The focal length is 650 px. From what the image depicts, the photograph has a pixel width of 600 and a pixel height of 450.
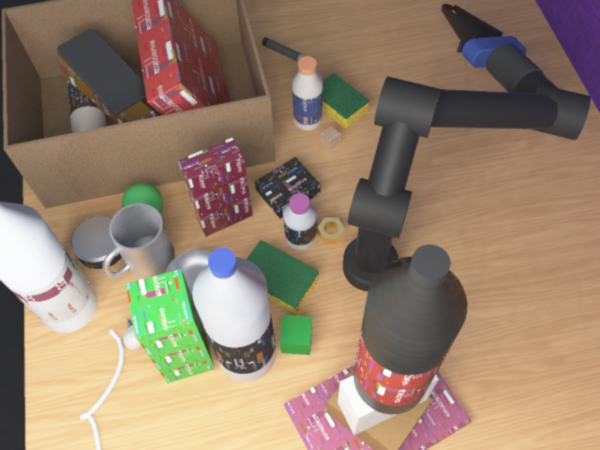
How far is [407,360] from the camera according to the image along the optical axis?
1.909 ft

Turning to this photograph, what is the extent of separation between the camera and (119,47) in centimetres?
122.3

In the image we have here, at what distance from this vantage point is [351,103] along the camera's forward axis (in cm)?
116.3

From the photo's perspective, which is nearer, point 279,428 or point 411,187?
point 279,428

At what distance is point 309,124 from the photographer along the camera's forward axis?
45.67 inches

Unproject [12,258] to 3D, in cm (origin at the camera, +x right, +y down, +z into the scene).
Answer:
(-34.8, 4.0, 78.8)

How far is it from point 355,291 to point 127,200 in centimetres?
39.1

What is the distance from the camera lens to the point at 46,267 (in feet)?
2.753

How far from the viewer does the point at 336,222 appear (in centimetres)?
105.7

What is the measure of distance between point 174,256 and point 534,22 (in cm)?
84.8

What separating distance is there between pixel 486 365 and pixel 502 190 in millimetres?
311

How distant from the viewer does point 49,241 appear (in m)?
0.829

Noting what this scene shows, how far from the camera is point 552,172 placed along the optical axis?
1122mm

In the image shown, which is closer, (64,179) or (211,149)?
(211,149)

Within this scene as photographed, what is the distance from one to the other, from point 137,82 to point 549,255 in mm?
735

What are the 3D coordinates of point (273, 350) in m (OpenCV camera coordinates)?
(-0.038, 0.177, 0.920)

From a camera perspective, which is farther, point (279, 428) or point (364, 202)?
point (279, 428)
